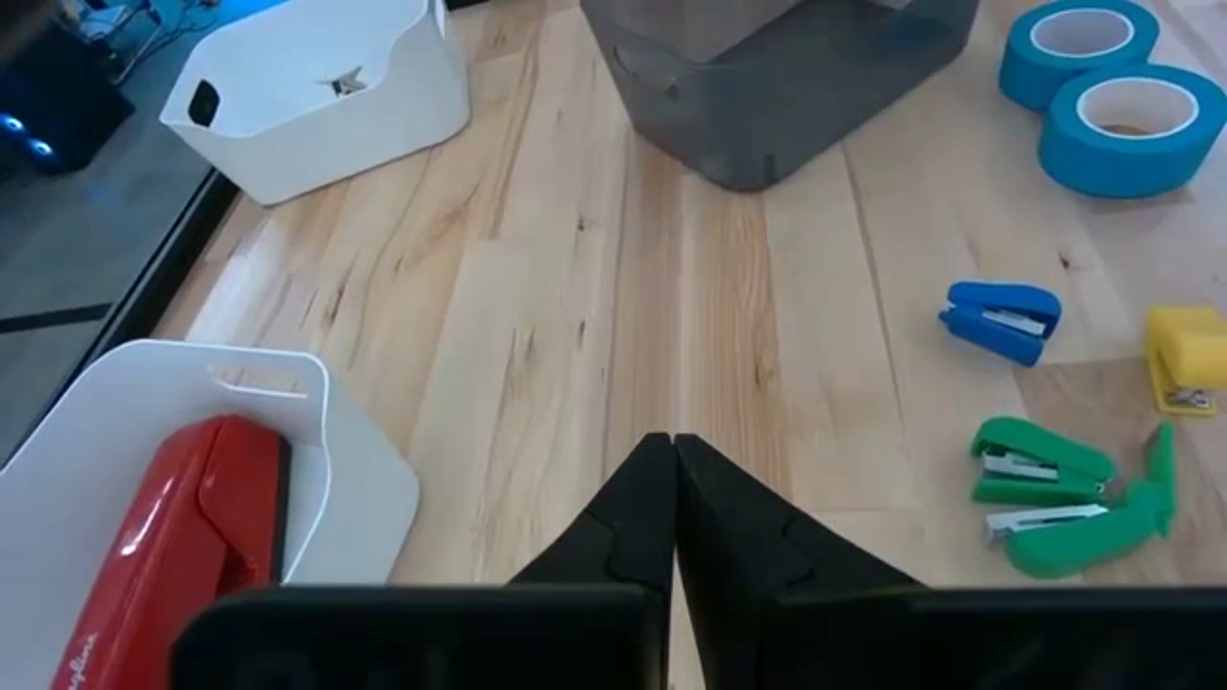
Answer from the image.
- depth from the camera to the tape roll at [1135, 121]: 10.8 in
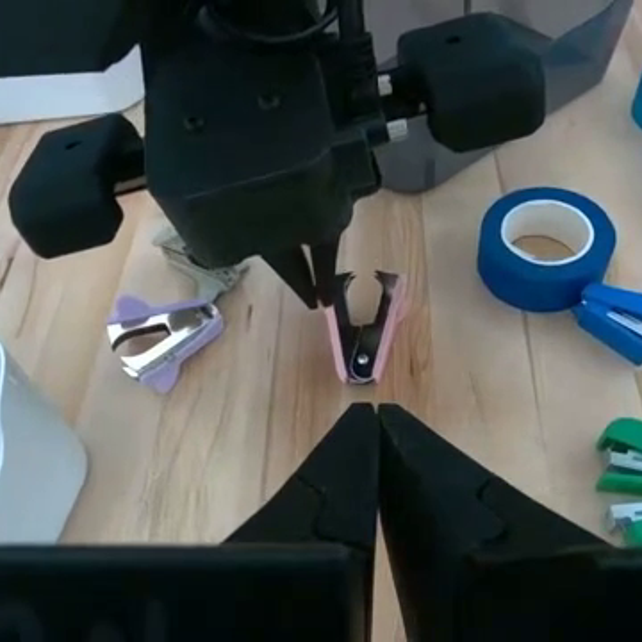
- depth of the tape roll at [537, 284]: 10.5 in
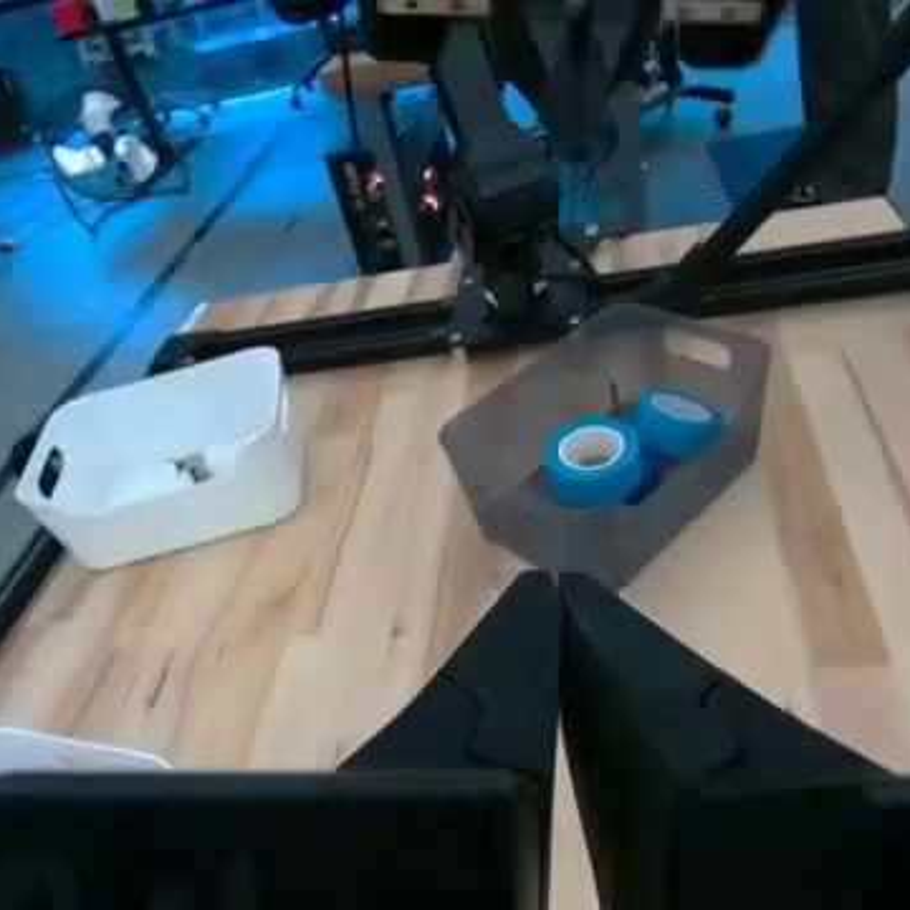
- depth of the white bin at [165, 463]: 27.4 in
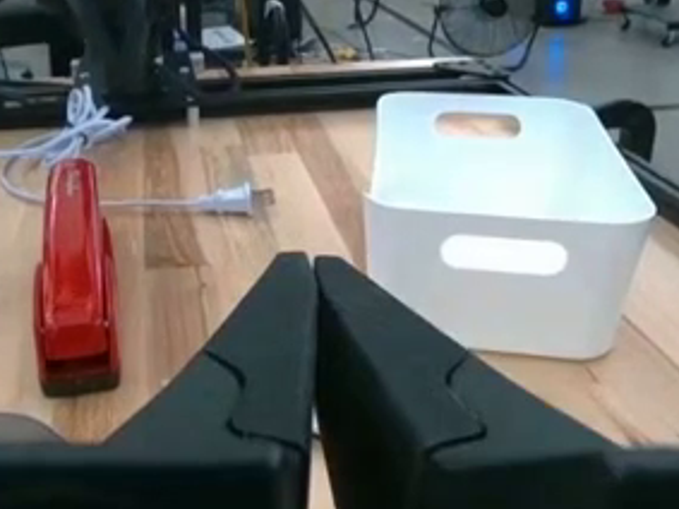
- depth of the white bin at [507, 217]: 14.7 in
